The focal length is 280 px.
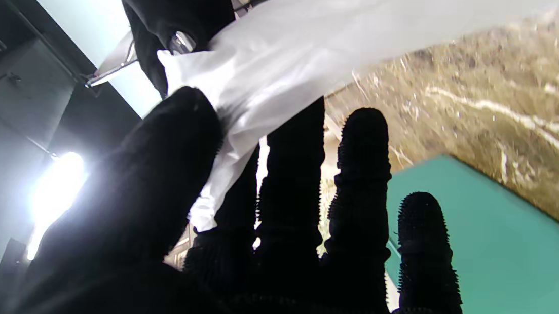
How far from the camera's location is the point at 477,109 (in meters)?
0.301

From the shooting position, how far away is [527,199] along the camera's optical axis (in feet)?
0.971

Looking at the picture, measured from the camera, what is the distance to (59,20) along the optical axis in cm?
275.2

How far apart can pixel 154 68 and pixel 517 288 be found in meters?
0.344

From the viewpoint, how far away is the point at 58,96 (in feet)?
9.462

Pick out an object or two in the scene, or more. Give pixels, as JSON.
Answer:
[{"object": "glove", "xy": [296, 205]}]

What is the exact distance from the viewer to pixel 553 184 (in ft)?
0.845

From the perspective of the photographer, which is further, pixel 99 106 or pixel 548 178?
pixel 99 106

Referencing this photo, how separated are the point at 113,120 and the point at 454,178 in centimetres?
355.7

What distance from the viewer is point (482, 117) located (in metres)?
0.300

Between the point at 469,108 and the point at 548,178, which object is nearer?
the point at 548,178

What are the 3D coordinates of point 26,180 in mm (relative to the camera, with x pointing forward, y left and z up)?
(2329, 2256, -204)

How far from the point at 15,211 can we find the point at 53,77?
1555mm

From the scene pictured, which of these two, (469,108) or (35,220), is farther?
(35,220)

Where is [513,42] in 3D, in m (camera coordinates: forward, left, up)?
(0.234, -0.189, 0.092)

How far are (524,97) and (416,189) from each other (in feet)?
0.500

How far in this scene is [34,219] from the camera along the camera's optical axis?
225.7cm

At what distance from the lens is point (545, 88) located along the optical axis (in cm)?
22.6
